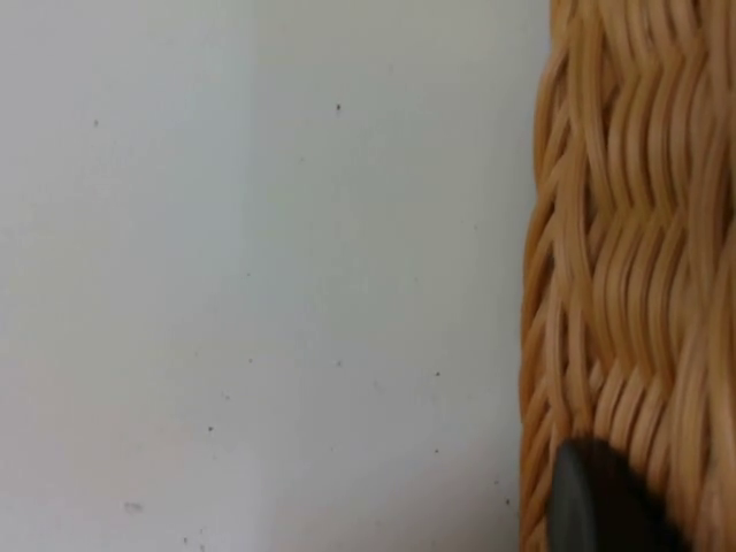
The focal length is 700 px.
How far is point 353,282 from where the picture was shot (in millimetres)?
130

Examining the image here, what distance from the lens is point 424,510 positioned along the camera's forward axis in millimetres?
143

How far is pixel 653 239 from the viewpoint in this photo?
0.102 metres

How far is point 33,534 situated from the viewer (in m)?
0.114

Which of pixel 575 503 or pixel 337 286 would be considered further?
pixel 337 286

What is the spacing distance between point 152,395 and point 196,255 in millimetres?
24

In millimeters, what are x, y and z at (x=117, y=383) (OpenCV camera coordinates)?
(-42, 16, 116)

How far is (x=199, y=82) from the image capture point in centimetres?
11.4

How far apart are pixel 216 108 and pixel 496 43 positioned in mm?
54

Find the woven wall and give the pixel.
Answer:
[633,230]

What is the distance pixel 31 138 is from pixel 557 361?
90 millimetres

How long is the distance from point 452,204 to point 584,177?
29 mm

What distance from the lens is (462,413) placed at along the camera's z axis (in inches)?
5.60

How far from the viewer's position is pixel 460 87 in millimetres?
132

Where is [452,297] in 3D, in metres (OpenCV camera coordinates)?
(0.016, 0.002, 0.138)

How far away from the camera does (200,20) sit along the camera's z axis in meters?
0.113

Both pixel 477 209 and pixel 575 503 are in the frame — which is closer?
pixel 575 503
